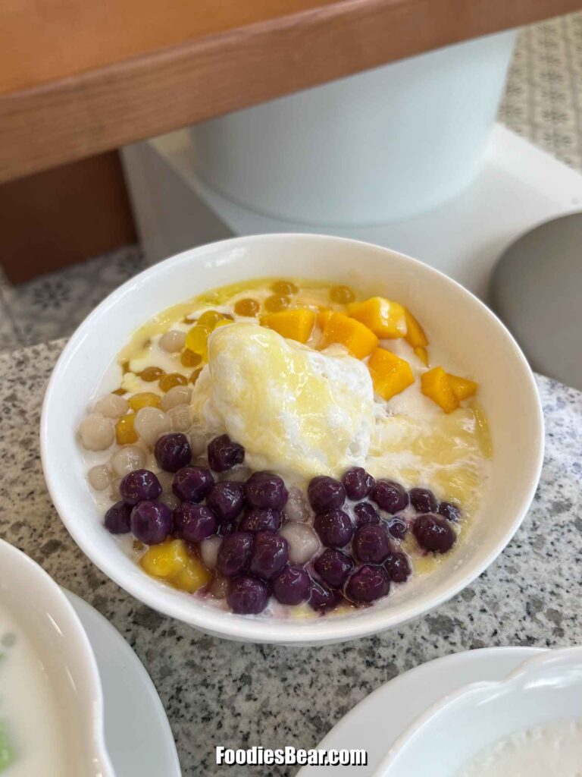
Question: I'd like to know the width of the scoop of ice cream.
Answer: The scoop of ice cream has a width of 6.5 centimetres.

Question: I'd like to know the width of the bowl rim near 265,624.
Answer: The bowl rim near 265,624 has a width of 15.7 centimetres.

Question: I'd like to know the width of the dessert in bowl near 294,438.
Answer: The dessert in bowl near 294,438 has a width of 18.4 centimetres.

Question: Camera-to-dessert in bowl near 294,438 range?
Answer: In camera coordinates, the dessert in bowl near 294,438 has a depth of 36.1 centimetres.

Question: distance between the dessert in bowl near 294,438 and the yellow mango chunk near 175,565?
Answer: The 3D distance between the dessert in bowl near 294,438 and the yellow mango chunk near 175,565 comes to 6.1 centimetres.

